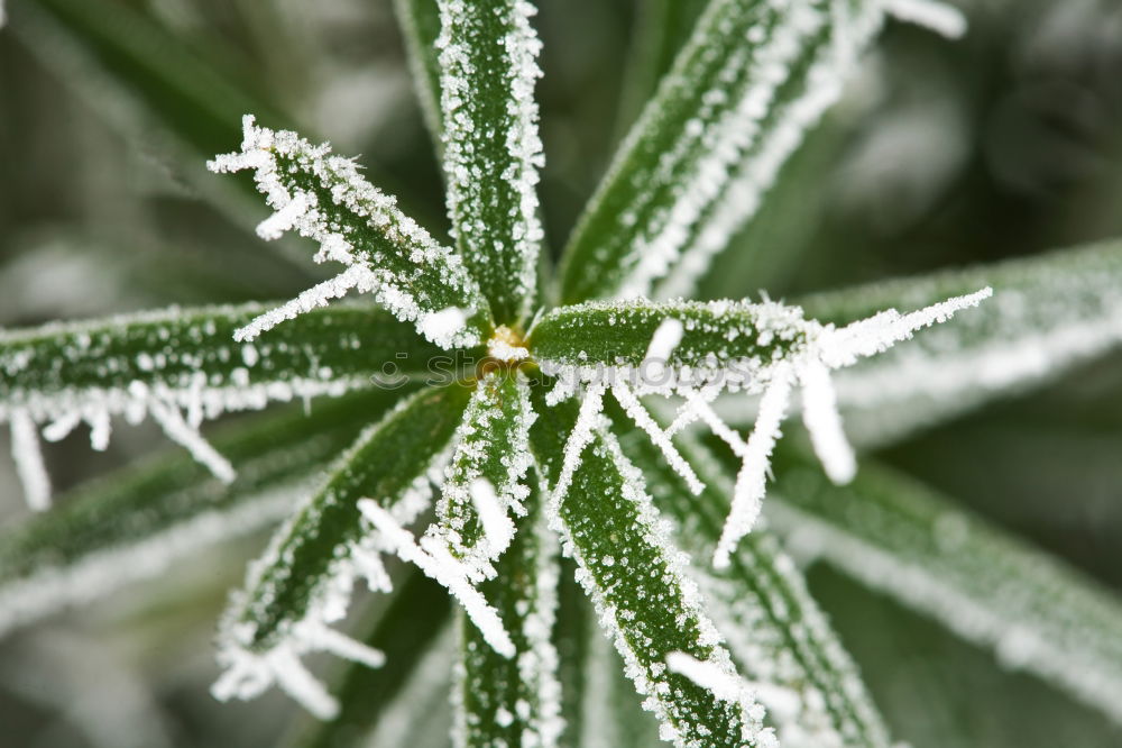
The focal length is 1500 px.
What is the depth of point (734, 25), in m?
0.099
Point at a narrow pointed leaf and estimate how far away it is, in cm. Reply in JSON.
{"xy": [711, 343], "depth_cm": 8.1}
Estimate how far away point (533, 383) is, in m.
0.089
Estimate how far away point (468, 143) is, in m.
0.087
